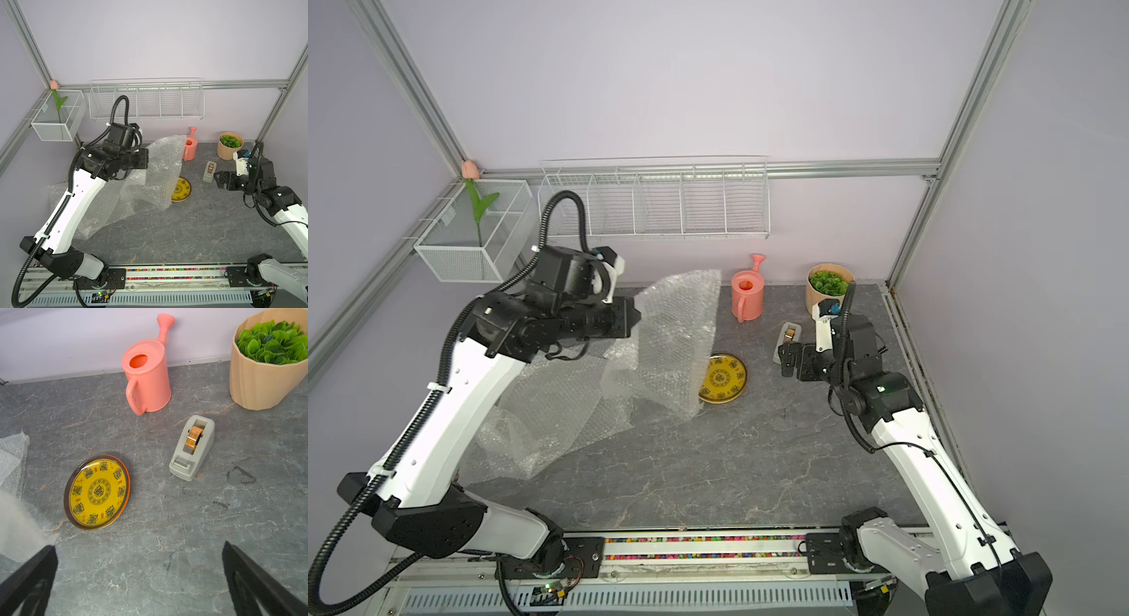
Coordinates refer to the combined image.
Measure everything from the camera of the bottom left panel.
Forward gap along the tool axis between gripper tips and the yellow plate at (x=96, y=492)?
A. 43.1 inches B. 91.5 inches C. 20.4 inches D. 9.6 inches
D
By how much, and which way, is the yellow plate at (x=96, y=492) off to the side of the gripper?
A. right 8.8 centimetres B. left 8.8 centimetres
B
